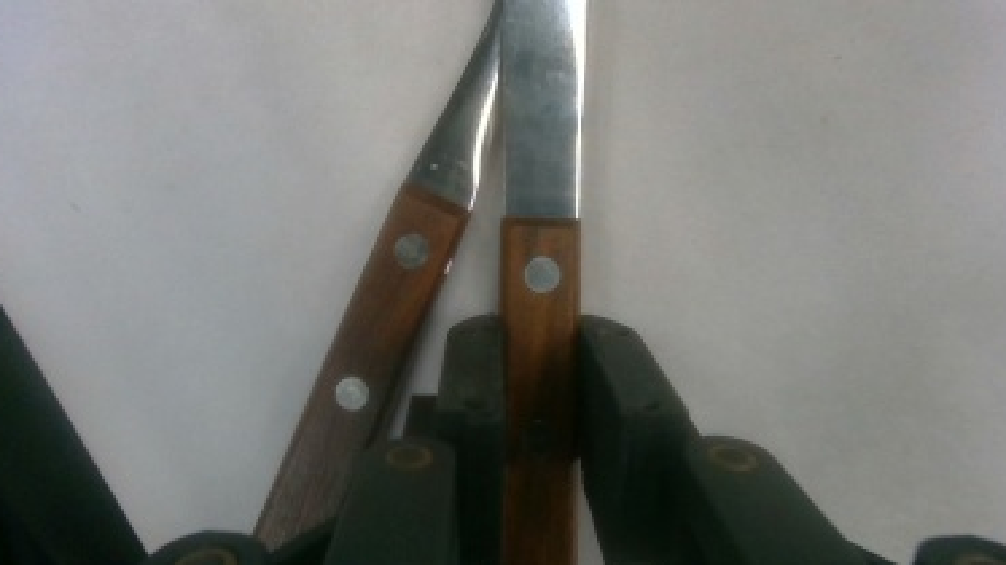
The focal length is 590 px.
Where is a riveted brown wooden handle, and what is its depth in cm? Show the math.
Pixel: (351, 407)
Edges: (327, 360), (396, 390)
Apparent size = sqrt((396 - 327)**2 + (390 - 360)**2) = 75 px
Physical size ~ 1.2 cm
Distance = focal length * physical size / apparent size = 590 * 1.2 / 75 = 9.4 cm
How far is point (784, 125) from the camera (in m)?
0.109
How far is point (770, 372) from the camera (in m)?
0.113
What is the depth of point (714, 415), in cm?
11.4
